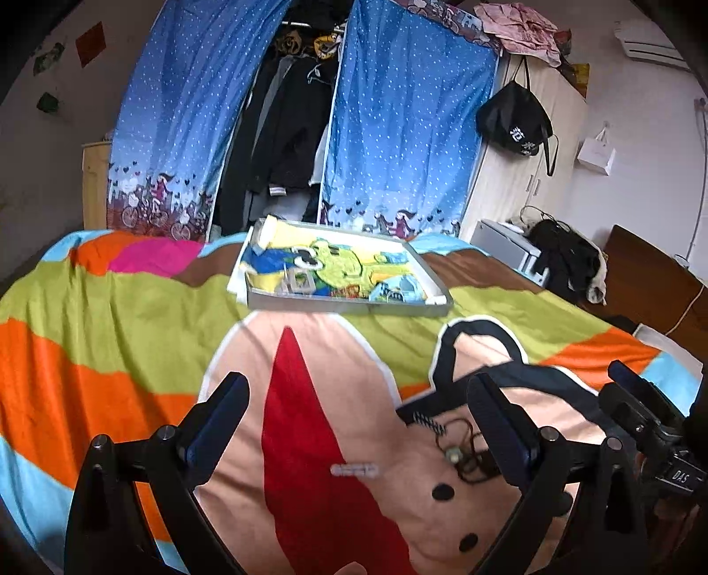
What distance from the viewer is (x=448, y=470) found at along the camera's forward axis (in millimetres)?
288

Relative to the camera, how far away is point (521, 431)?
67mm

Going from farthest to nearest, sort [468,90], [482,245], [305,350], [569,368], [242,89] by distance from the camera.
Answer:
1. [482,245]
2. [468,90]
3. [242,89]
4. [569,368]
5. [305,350]

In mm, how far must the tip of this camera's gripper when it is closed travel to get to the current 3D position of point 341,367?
252

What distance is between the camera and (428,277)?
21.80 inches

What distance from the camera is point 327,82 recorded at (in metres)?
0.886

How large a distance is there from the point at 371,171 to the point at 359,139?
0.484 ft

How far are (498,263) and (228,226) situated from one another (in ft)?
3.462

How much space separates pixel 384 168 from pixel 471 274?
2.097 feet

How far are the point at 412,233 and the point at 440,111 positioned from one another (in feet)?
1.867

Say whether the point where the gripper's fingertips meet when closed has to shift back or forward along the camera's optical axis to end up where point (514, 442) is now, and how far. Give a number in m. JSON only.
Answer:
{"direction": "back", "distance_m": 0.064}

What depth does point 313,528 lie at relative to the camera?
191 mm

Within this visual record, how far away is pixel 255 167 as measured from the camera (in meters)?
0.937

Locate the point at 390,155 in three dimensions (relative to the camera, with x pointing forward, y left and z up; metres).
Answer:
(1.005, -0.142, 0.586)

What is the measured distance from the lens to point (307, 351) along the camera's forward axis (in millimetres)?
368

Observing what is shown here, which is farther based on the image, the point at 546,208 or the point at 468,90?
the point at 546,208

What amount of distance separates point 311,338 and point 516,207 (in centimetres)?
135.4

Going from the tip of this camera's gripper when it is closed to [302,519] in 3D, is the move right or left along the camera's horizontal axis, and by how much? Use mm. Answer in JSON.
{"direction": "left", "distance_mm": 53}

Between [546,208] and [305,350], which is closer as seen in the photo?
[305,350]

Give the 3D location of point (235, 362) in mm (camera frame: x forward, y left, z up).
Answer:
(313, 152, -81)

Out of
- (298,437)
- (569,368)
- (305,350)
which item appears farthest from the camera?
(569,368)

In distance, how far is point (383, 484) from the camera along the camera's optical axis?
27.3 cm

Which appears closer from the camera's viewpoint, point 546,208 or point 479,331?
point 479,331

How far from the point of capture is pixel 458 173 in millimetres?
1016

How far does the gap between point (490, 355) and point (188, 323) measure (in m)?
0.503

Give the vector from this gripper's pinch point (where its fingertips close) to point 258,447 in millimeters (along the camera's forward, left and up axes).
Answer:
(137, 113, -139)

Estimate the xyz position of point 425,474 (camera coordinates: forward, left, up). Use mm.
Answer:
(281, -87, -221)
